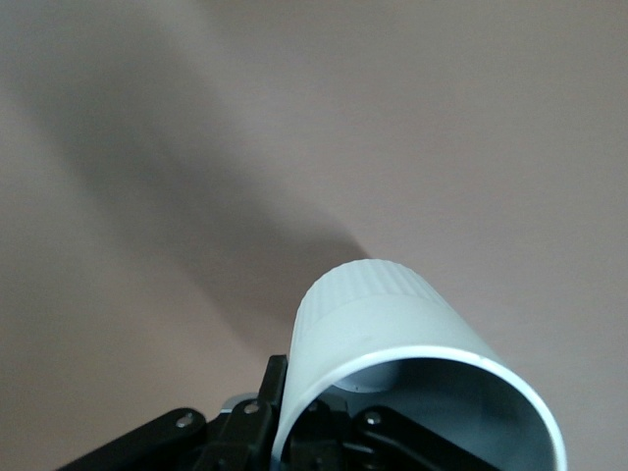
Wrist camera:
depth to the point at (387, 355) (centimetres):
10.3
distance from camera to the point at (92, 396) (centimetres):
26.6
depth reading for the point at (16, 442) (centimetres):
26.7
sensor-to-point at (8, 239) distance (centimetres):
27.5
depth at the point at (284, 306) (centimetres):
26.1
